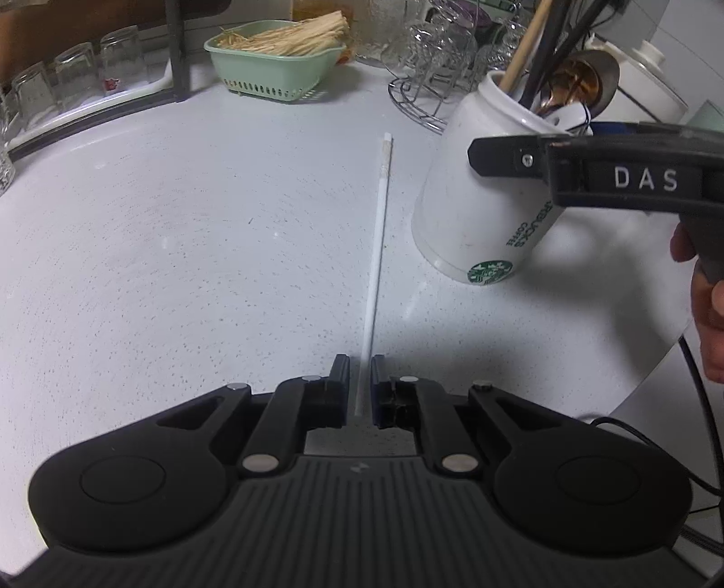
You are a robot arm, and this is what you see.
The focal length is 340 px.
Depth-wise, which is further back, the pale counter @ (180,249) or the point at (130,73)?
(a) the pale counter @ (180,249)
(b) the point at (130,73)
(b)

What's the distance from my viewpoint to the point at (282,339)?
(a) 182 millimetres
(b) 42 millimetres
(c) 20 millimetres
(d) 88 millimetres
(a)

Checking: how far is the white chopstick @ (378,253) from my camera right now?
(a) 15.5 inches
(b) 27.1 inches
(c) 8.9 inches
(c)

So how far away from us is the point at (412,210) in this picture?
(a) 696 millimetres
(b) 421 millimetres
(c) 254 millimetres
(c)

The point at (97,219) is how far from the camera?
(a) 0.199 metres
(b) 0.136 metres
(a)

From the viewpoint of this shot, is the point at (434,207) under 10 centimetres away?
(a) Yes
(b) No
(b)

